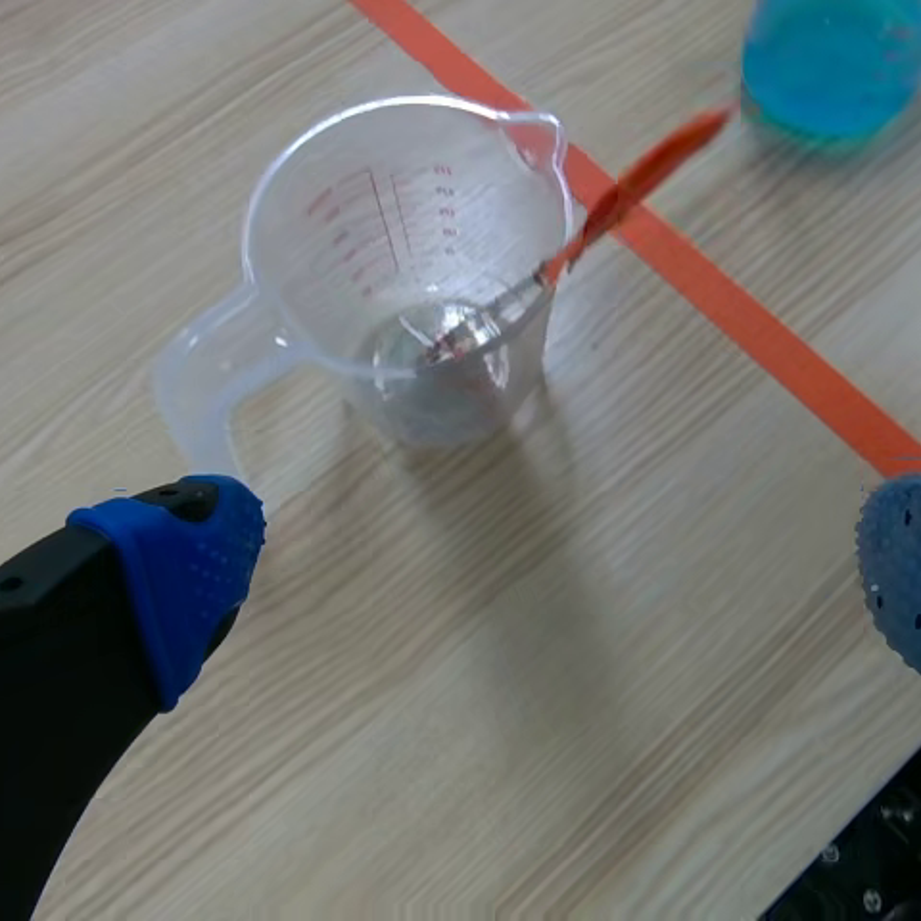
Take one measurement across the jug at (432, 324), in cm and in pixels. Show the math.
Physical size ≈ 11.0 cm
Edge pixels: (245, 217), (536, 384)
Apparent size = sqrt((536 - 245)^2 + (384 - 217)^2) = 336 px
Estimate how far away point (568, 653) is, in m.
0.25
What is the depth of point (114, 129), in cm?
34.2
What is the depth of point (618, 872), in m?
0.23
